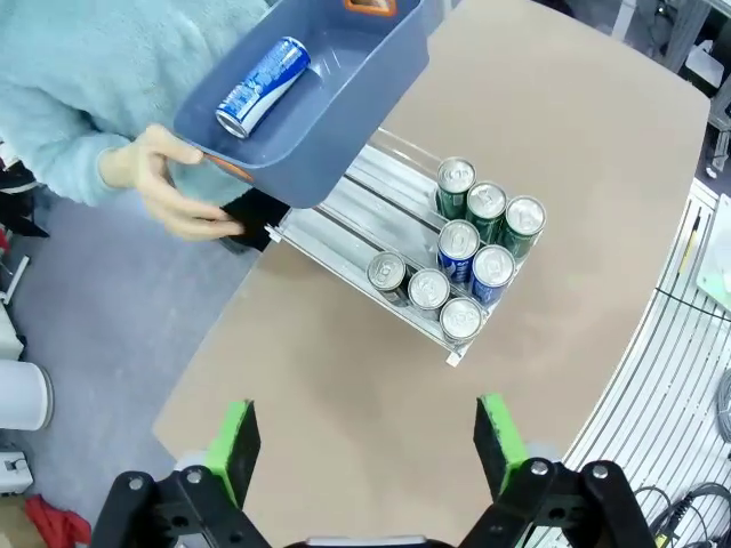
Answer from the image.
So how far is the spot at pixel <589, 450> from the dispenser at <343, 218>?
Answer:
Approximately 61.7 centimeters.
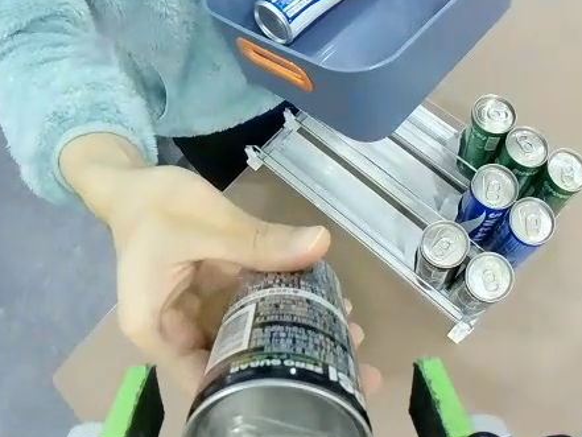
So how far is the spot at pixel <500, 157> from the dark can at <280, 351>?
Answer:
Approximately 45.9 centimeters.
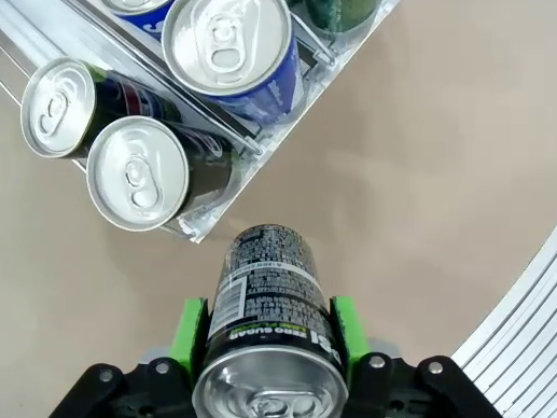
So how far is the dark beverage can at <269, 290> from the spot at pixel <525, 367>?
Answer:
Approximately 47.6 centimeters.
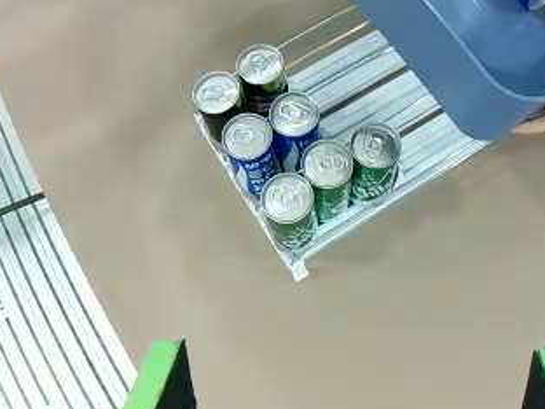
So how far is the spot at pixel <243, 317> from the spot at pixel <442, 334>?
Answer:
Approximately 22.9 centimeters.
